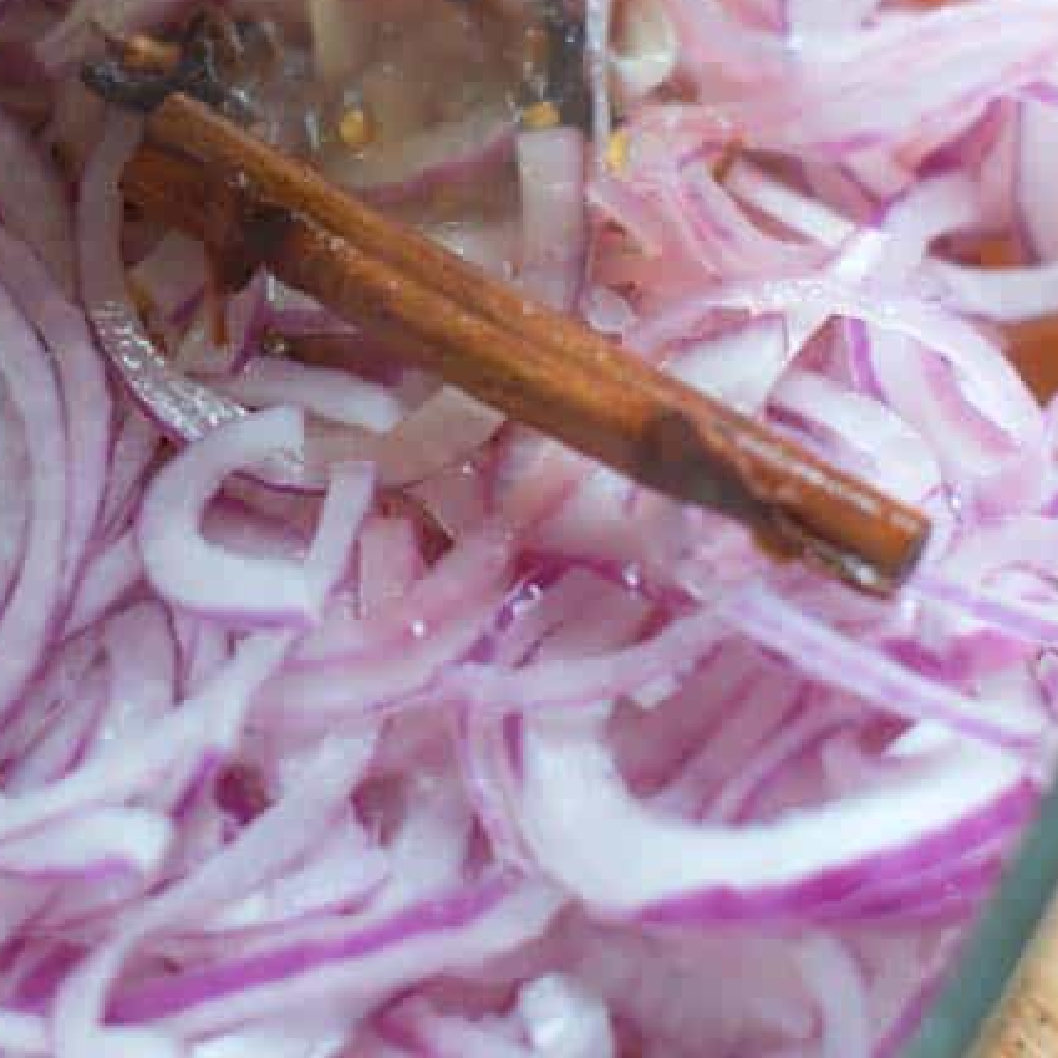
Input: Depth estimate for the cinnamon stick located at column 509, row 342, please. Report lengths in inches. Roughly is fine.
Output: 12
Input: Depth to the point at column 426, row 710, please. Report lengths in inches. Roughly is fine.
Output: 12
Input: How far is the point at column 242, row 177 from me, looking through this camera, in inches? Roughly is fine.
Output: 13
